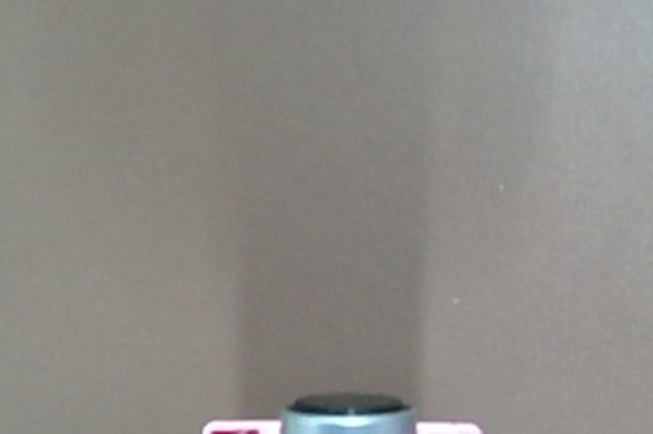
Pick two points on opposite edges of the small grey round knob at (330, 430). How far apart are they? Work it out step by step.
Physical size ≈ 2.2 cm
Endpoints: (282, 430), (415, 430)
Size in the image = 415 - 282 = 133 px
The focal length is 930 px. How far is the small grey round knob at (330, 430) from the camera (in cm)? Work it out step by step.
Depth = focal length × physical size / size in the image = 930 × 2.2 / 133 = 15.4 cm
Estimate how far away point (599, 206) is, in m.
0.256
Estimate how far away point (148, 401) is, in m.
0.270
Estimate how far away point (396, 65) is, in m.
0.258
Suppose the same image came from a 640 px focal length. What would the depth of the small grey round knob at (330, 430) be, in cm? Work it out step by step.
Depth = focal length × physical size / size in the image = 640 × 2.2 / 133 = 10.6 cm
